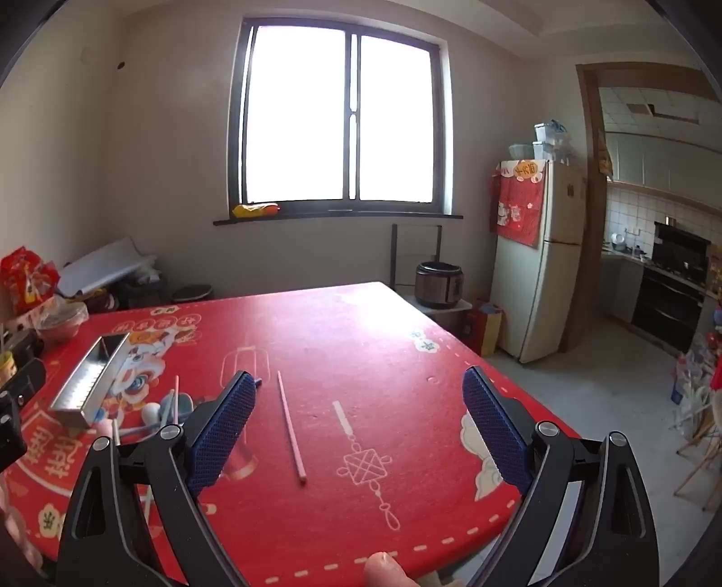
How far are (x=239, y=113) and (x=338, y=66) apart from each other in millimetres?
697

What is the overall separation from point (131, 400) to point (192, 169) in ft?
4.286

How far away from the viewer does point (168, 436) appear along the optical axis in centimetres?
6.3

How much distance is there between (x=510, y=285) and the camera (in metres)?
1.698

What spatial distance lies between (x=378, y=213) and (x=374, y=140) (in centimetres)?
50.3

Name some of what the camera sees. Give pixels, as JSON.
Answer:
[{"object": "distant kitchen counter", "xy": [617, 253]}, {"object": "yellow mug", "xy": [5, 363]}]

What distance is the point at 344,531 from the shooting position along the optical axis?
19.9 centimetres

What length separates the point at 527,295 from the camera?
1.552 meters

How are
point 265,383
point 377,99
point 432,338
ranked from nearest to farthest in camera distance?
point 265,383, point 432,338, point 377,99

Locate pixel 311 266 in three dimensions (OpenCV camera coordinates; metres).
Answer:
(-0.254, -0.191, 1.563)

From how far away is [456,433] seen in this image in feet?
1.052

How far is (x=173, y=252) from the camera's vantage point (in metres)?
1.279

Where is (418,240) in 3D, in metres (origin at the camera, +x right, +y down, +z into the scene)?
(0.399, -0.381, 1.736)

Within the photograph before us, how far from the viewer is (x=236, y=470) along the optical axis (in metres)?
0.260

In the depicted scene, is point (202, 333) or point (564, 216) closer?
point (202, 333)

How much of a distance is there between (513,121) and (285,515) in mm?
2475

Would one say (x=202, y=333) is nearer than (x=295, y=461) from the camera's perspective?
No

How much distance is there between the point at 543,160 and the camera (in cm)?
122.7
